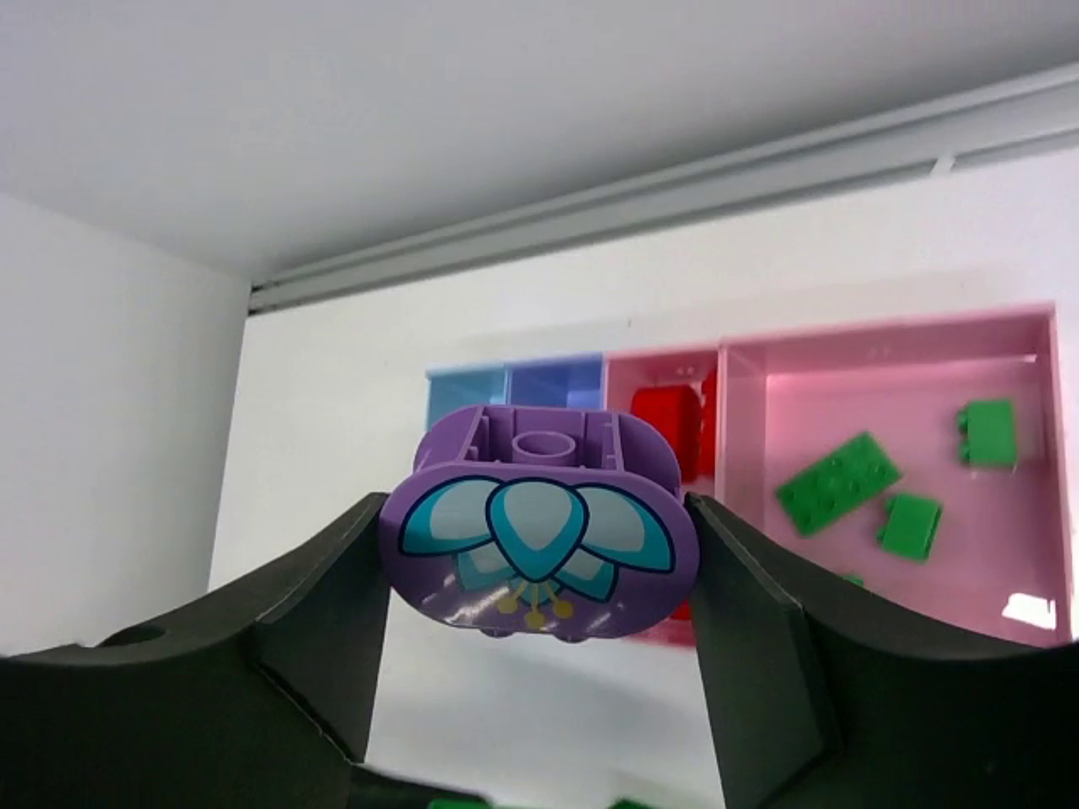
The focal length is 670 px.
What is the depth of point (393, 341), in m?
0.627
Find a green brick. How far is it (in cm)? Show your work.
Location: (855, 472)
Edges: (790, 515), (885, 454)
Size in pixels = sqrt((885 - 790)**2 + (515 - 454)**2) = 113 px
Actual size ~ 6.2 cm
Depth = focal length * actual size / size in pixels = 670 * 6.2 / 113 = 36.8 cm
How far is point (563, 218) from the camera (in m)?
0.540
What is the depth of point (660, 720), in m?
0.419
